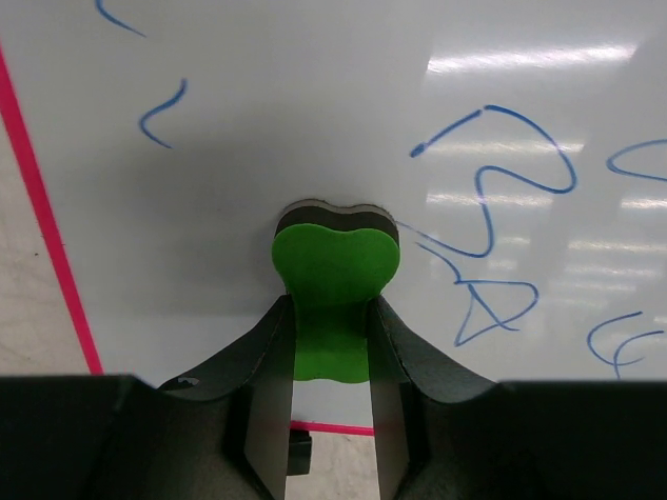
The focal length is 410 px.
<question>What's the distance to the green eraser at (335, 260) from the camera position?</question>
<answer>13.0 cm</answer>
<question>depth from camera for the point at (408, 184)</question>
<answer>12.9 cm</answer>
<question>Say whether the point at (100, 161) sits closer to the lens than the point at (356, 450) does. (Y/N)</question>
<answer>Y</answer>
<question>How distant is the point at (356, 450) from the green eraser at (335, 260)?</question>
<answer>15.9 cm</answer>
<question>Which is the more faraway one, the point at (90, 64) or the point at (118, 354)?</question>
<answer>The point at (118, 354)</answer>
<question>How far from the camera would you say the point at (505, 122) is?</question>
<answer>11.7 cm</answer>
